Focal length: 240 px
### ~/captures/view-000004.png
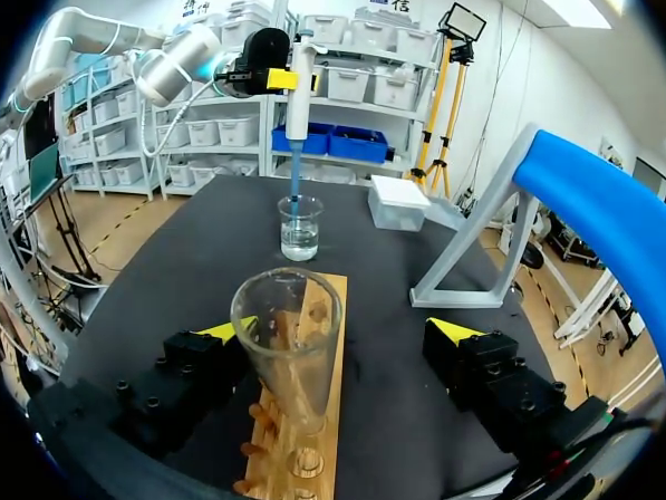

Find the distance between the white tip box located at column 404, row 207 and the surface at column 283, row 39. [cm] Looks like 36.6 cm.
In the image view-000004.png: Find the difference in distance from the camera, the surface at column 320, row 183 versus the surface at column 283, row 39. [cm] 37.5 cm more distance.
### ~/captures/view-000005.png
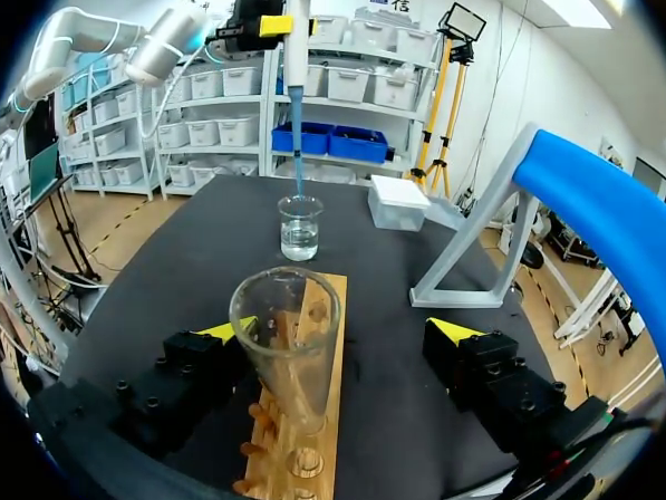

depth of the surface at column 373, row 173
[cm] It's roughly 211.1 cm from the lens.
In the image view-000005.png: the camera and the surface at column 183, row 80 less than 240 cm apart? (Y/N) Y
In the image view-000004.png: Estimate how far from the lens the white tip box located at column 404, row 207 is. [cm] About 42.9 cm.
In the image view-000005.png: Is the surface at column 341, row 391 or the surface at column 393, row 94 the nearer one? The closer one is the surface at column 341, row 391.
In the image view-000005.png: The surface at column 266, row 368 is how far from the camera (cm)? Close to 7.1 cm.
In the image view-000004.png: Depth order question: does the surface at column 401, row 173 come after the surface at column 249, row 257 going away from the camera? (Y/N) Y
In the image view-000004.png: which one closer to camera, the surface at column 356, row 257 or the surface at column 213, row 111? The surface at column 356, row 257 is nearer.
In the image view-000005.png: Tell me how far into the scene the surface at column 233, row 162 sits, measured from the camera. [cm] I'd estimate 189.5 cm.
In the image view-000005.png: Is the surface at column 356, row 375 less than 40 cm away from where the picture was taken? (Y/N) Y
